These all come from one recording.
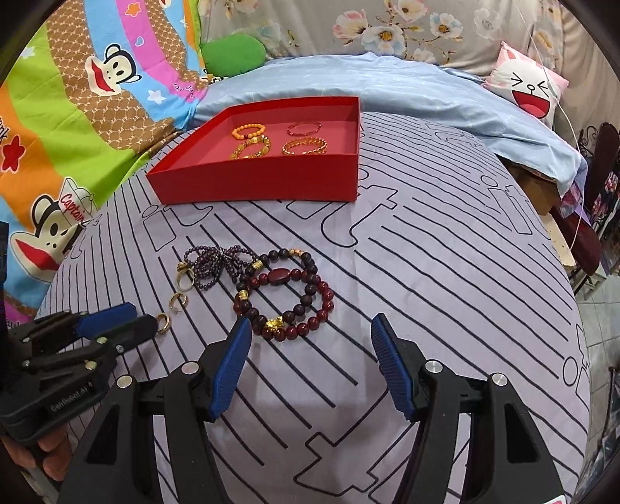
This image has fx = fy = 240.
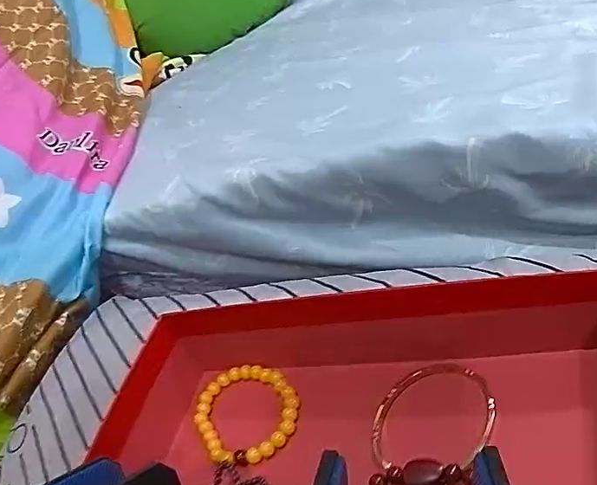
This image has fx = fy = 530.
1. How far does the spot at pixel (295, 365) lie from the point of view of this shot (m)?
0.278 m.
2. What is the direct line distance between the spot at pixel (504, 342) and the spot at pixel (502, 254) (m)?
0.156 m.
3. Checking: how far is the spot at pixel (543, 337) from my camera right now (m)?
0.215 m.
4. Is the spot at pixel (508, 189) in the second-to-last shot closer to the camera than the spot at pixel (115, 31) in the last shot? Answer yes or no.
Yes.
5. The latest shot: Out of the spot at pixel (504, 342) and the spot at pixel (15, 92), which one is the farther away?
The spot at pixel (15, 92).
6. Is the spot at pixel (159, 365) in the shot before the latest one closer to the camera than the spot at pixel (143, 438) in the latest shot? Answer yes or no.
Yes.
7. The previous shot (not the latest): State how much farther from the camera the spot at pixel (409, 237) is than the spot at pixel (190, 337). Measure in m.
0.035 m.
